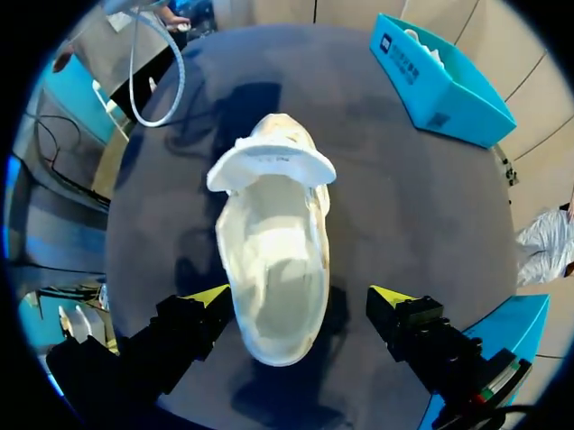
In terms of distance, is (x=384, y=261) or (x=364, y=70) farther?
(x=364, y=70)

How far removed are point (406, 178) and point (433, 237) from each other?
0.345 feet

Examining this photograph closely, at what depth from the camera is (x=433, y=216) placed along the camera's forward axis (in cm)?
24.1

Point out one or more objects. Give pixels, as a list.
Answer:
- shoe (271, 242)

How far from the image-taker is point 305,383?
19.1 centimetres

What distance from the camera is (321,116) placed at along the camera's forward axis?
11.59 inches

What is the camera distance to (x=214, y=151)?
0.939 ft

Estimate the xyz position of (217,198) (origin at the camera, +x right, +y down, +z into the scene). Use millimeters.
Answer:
(-101, -24, 265)

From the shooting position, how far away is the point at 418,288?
21.6 centimetres

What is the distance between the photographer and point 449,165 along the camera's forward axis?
0.864ft

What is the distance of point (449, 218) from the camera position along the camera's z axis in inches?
9.39

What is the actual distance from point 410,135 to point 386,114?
0.061 meters

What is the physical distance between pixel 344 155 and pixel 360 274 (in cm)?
17.7

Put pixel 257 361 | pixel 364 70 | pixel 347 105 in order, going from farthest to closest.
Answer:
pixel 364 70 > pixel 347 105 > pixel 257 361

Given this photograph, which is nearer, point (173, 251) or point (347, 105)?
point (173, 251)

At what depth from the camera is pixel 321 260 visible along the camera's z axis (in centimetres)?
15.0

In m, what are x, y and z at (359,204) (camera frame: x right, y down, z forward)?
(0.101, -0.016, 0.253)

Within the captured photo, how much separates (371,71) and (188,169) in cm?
46.2
